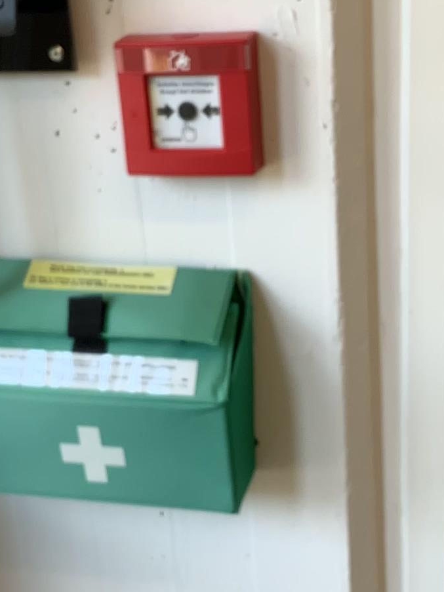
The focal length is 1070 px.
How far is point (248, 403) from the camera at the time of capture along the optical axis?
46.1 inches

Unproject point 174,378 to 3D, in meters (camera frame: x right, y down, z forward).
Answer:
(-0.05, 0.08, 1.07)

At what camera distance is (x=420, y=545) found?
4.03 feet

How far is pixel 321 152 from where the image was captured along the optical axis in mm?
1034

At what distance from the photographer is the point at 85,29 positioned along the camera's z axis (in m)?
1.05

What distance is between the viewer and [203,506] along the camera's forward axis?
113 centimetres

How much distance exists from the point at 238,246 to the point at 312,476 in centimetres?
27

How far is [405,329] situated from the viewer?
113 cm

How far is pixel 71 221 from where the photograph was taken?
113 cm

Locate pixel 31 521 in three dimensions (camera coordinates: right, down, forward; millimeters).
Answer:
(-231, 273, 1308)

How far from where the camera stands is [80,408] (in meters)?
1.10

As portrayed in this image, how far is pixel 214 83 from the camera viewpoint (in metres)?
1.00

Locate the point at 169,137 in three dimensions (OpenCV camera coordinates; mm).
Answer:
(-51, -154, 1037)
